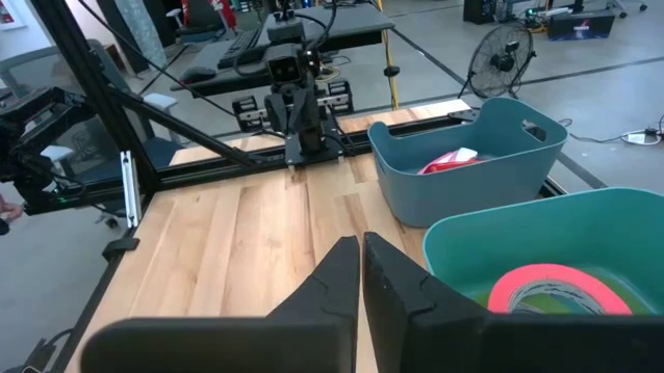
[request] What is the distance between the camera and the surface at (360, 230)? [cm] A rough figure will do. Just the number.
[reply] 55
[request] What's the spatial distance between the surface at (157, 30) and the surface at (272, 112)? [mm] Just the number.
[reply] 5368
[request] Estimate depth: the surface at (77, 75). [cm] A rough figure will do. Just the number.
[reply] 57
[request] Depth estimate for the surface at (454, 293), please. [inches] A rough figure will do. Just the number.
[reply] 3
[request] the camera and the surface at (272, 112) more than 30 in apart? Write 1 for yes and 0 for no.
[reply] 0
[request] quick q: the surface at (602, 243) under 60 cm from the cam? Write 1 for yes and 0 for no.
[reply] 1
